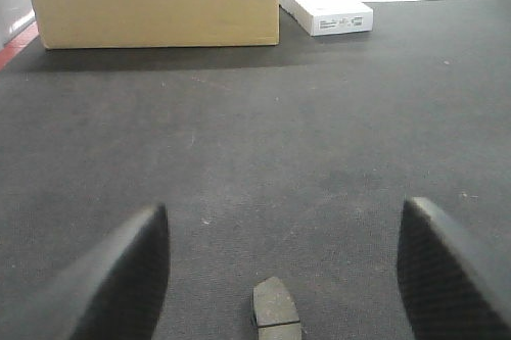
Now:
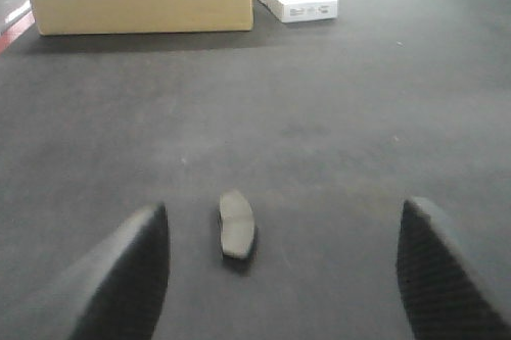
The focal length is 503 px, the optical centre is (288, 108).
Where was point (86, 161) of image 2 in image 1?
[88, 221]
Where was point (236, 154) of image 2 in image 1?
[270, 214]
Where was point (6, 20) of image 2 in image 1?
[10, 30]
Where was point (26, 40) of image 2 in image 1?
[29, 54]
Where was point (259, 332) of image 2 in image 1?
out of view
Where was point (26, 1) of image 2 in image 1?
[31, 9]
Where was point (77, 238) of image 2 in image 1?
out of view
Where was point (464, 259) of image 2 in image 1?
on the gripper
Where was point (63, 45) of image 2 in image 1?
[69, 61]
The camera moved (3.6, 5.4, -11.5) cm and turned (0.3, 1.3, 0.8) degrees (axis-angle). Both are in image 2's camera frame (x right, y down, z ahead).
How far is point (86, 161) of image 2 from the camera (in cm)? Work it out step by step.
In image 1: (88, 221)
Lens distortion: small
With the camera's turn undone = (88, 221) rotated by (-0.3, -1.3, -0.8) degrees = (76, 228)
Shift in y = 228 - 161 = 67 px
Pixels from centre = 228 - 108 = 120 px
Depth = (focal length · move down - pixels from centre · move ahead) / shift = (503 · 5.4 - 120 · (-11.5)) / 67 = (2716.2 - (-1380)) / 67 = 4096.2 / 67 = 61.1 cm
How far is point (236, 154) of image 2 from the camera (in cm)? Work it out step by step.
In image 1: (270, 214)
Lens distortion: small
With the camera's turn undone = (270, 214) rotated by (-0.3, -1.3, -0.8) degrees = (260, 217)
Shift in y = 217 - 154 = 63 px
Pixels from centre = 217 - 108 = 109 px
Depth = (focal length · move down - pixels from centre · move ahead) / shift = (503 · 5.4 - 109 · (-11.5)) / 63 = (2716.2 - (-1253.5)) / 63 = 3969.7 / 63 = 63.0 cm
